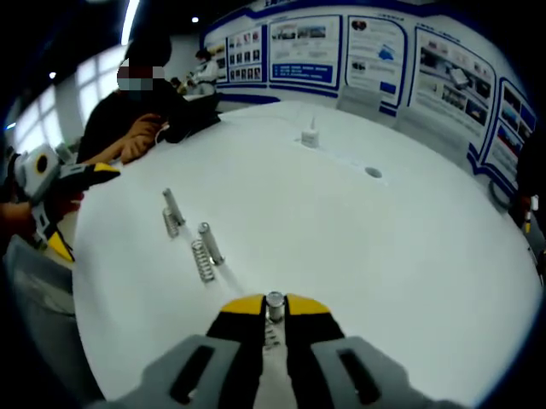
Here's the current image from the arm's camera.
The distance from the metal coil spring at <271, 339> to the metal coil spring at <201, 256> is 12.0cm.
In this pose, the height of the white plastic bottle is 4.4cm.
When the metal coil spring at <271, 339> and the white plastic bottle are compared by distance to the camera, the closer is the metal coil spring.
